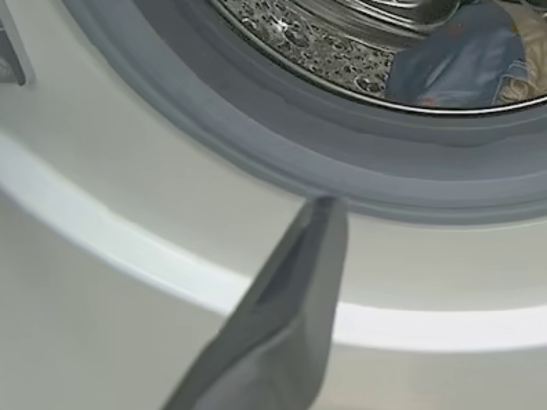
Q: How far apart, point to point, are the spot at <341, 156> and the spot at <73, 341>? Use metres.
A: 0.183 m
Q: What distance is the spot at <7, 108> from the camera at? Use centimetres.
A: 33.6 cm
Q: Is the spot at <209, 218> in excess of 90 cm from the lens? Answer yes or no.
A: No
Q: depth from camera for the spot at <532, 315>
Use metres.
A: 0.364 m
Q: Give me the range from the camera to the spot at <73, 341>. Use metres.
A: 0.411 m
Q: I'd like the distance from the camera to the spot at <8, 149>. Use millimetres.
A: 349 mm
